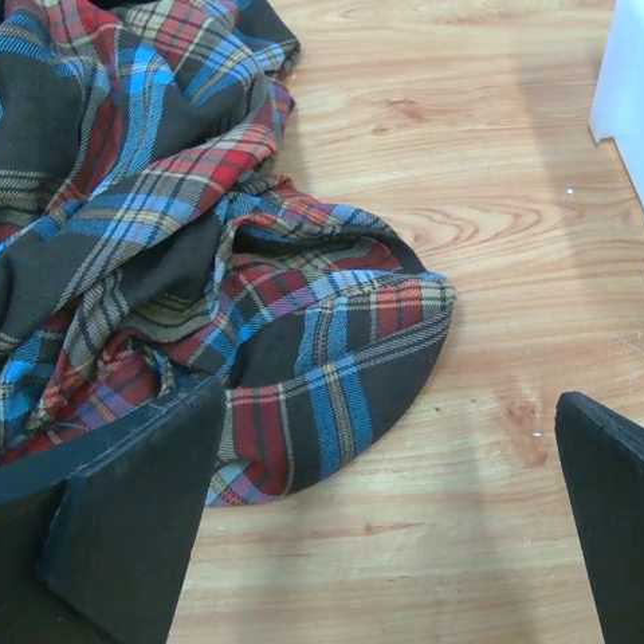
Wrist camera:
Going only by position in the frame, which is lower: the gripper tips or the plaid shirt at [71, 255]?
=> the gripper tips
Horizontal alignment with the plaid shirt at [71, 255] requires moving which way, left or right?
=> left
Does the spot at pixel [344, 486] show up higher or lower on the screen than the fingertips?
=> lower
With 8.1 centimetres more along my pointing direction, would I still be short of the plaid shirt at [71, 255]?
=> no
